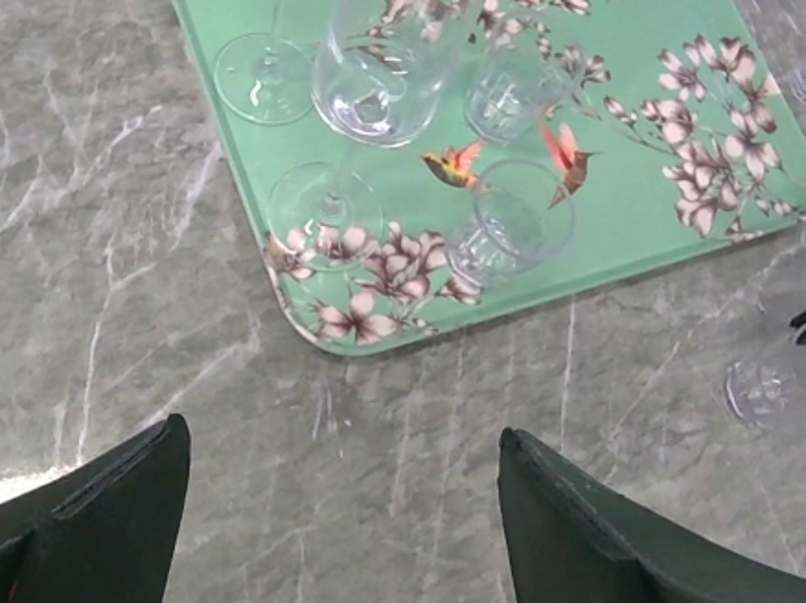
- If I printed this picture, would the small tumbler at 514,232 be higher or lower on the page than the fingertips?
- Higher.
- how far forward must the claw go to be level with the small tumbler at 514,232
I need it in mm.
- Around 294 millimeters.
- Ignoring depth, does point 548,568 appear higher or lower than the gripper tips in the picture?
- Lower.
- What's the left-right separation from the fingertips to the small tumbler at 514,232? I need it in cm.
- Right: 9.9 centimeters.
